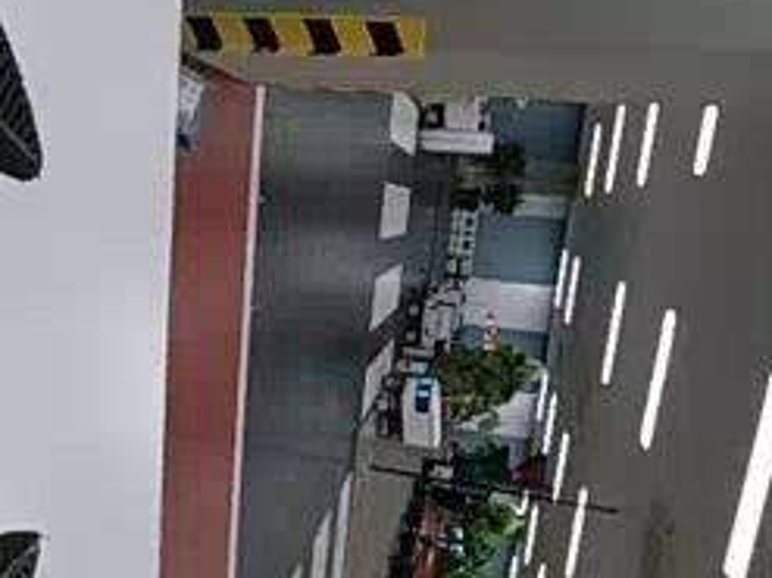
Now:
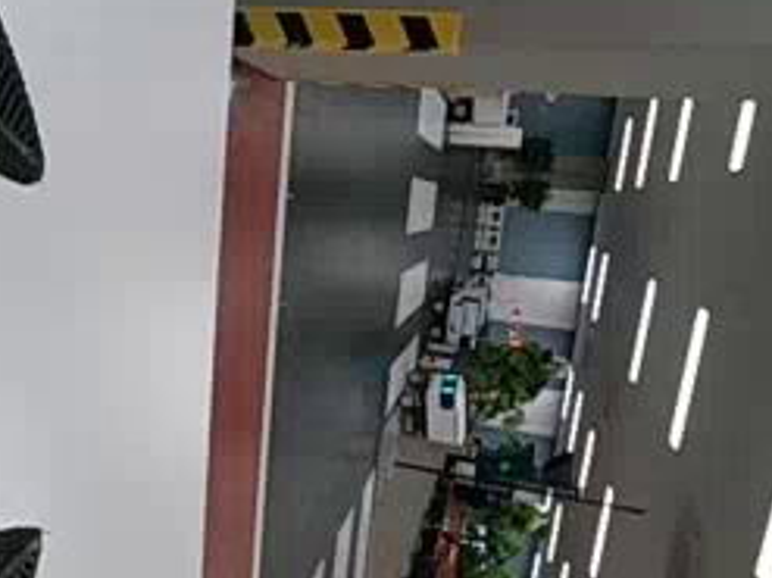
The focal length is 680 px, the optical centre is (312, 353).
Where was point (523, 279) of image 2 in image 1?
[497, 283]
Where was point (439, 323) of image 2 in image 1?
[413, 327]
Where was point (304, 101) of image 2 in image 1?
[275, 105]
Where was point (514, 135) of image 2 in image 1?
[485, 141]
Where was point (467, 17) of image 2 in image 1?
[430, 21]
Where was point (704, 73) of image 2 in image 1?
[664, 78]
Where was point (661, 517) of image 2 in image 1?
[634, 516]
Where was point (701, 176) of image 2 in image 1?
[667, 180]
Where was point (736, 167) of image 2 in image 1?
[699, 171]
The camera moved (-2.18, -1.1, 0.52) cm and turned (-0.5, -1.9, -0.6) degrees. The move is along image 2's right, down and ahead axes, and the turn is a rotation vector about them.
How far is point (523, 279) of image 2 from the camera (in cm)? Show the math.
Match in image 1: (497, 283)
Lens distortion: small
Corrected for the turn = (497, 283) rotated by (0.5, 1.9, 0.6) degrees = (522, 278)
Parallax in x = 522 - 523 = -1 px, too small to triangulate
Estimated depth ≈ 1513.9 cm
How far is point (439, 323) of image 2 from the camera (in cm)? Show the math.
Match in image 1: (413, 327)
Lens distortion: small
Corrected for the turn = (413, 327) rotated by (0.5, 1.9, 0.6) degrees = (437, 322)
Parallax in x = 437 - 439 = -2 px, too small to triangulate
Estimated depth ≈ 994.5 cm
